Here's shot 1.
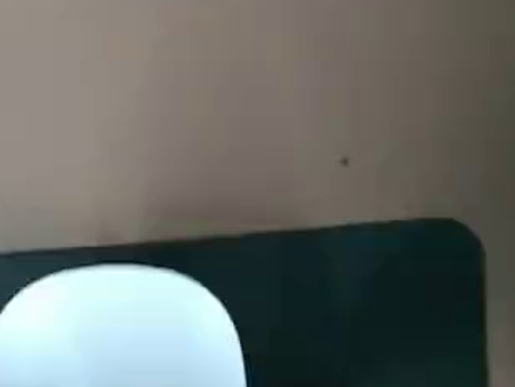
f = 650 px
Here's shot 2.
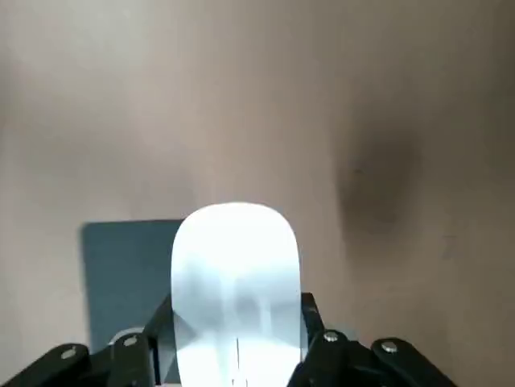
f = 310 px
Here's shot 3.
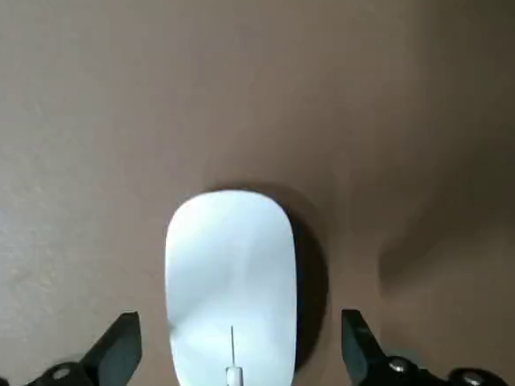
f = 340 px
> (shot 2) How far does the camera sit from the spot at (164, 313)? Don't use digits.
Thirteen centimetres
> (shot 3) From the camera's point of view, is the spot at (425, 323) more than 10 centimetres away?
Yes
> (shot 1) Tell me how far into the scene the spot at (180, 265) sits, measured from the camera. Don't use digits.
Eighteen centimetres
